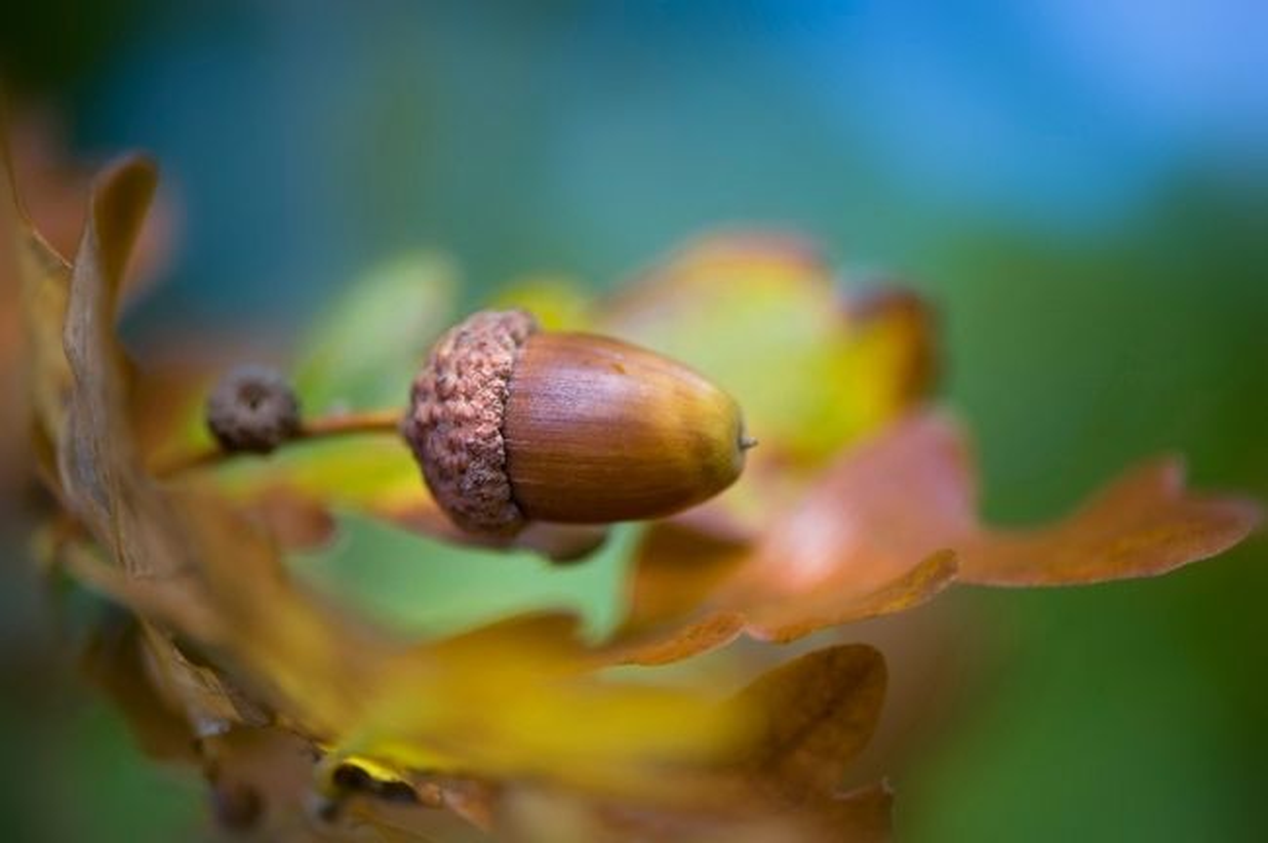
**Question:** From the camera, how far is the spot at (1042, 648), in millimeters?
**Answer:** Around 272 mm.

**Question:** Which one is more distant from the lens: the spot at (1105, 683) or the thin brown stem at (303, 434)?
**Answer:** The spot at (1105, 683).

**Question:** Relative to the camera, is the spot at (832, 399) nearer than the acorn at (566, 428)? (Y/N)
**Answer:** N.

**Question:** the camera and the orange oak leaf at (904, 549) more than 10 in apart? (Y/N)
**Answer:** N.

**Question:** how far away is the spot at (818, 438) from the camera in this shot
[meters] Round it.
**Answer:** Around 0.22 m.

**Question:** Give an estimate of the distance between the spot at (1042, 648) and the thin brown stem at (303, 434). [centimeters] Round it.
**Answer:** Around 12 cm.

